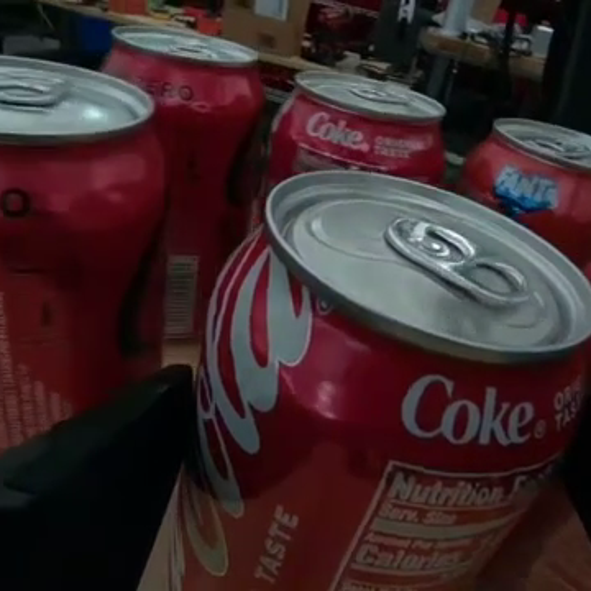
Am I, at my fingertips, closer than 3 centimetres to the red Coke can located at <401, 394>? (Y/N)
N

